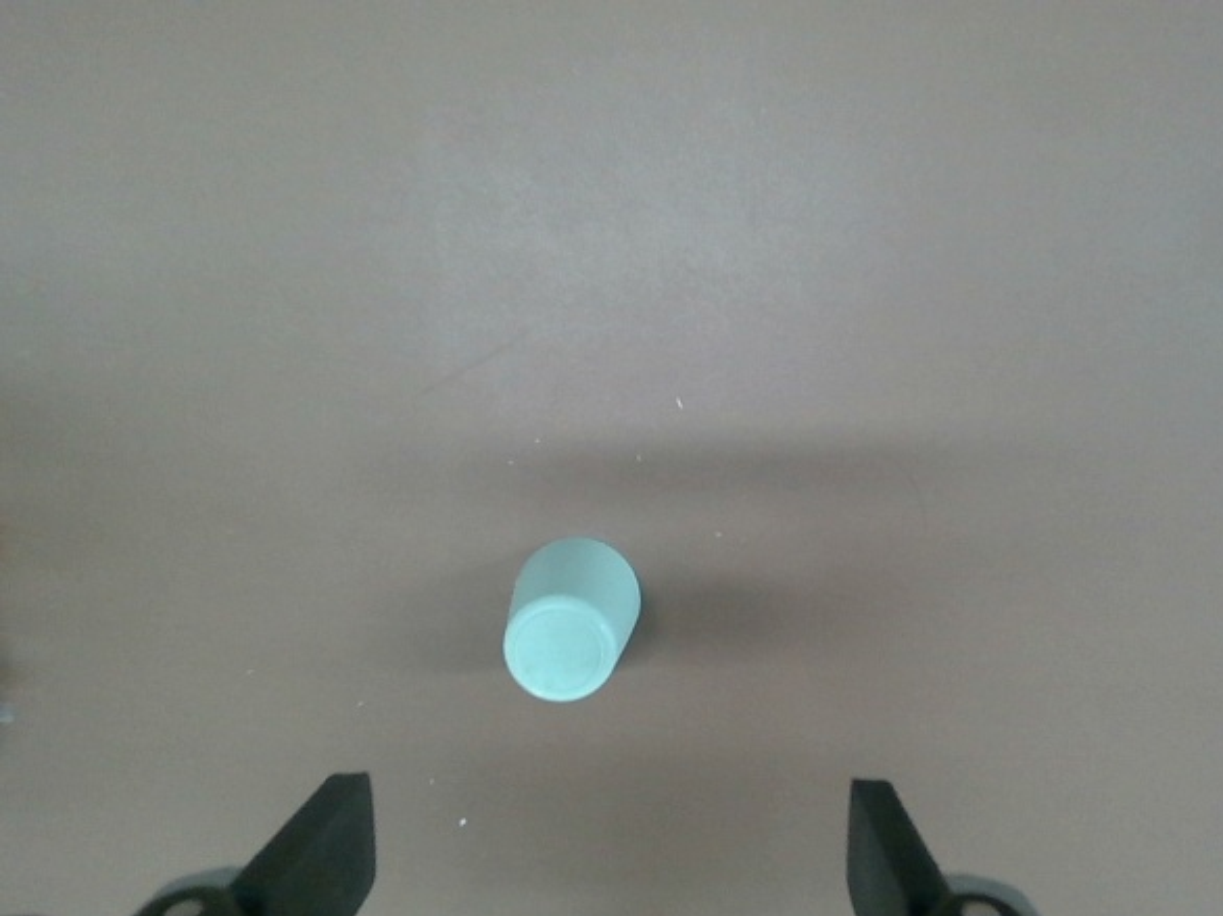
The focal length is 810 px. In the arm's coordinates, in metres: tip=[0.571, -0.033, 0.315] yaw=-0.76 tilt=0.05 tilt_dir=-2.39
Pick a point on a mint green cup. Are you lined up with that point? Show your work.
Mint green cup: at (577, 589)
Going straight down, the gripper lands at: (651, 514)
Error right in the image ≈ -0.037 m
Error up in the image ≈ -0.025 m
Image right, in the arm's axes = (cos(yaw), sin(yaw)) = (cos(-0.76), sin(-0.76)) = (0.725, -0.689)
Image up, in the arm's axes = (-sin(yaw), cos(yaw)) = (0.689, 0.725)
Move = error right × image right + error up × image up = -0.037 × (0.725, -0.689) + (-0.025) × (0.689, 0.725) = (-0.044, 0.007) m
Goal = tip + move = (0.571, -0.033) + (-0.044, 0.007) = (0.527, -0.026) m
Length of the move = √((-0.044)² + 0.007²) = 0.045 m
Lined up (within 0.02 m)? 0.045 ≥ 0.02, so no
